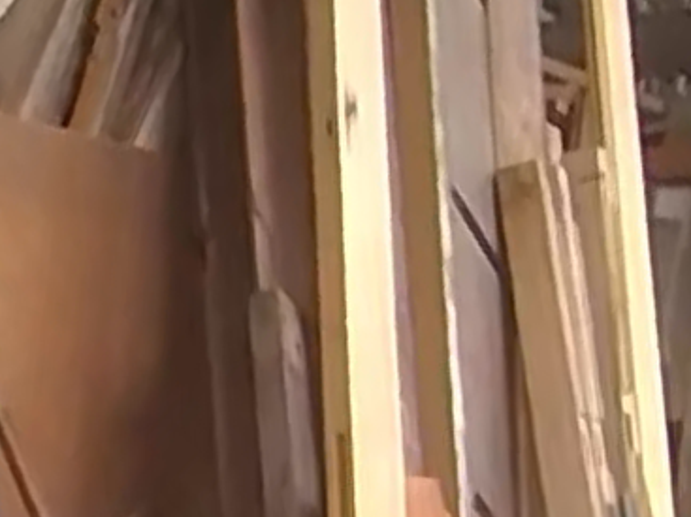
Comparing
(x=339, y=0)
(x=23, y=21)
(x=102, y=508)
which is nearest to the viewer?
(x=339, y=0)

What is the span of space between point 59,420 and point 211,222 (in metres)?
0.382

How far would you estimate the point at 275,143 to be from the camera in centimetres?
160.3

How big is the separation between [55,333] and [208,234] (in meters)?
0.262

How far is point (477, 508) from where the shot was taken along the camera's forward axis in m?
1.620

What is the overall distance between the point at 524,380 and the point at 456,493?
166 millimetres

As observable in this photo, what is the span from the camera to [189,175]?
5.688 feet

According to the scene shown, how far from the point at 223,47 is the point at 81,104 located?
0.651ft

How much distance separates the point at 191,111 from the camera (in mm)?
1731

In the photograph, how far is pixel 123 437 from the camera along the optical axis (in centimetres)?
176.1

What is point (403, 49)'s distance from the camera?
1.588 m

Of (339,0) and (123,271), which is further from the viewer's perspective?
(123,271)

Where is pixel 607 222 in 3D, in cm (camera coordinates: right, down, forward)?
(33.5, -4.5, 167.0)

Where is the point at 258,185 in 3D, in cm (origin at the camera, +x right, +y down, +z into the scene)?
(-11.0, -9.3, 163.2)

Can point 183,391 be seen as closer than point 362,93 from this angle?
No

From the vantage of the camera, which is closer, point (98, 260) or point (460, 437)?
point (460, 437)

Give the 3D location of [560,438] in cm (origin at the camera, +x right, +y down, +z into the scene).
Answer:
(26.9, 22.7, 161.8)

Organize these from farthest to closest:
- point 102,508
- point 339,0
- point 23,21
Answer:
1. point 102,508
2. point 23,21
3. point 339,0

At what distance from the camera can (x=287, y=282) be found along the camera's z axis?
1.580 metres

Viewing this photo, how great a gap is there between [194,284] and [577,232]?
19.90 inches

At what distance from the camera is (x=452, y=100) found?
1.581m

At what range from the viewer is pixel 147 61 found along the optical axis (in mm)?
1737

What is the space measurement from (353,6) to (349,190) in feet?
0.625
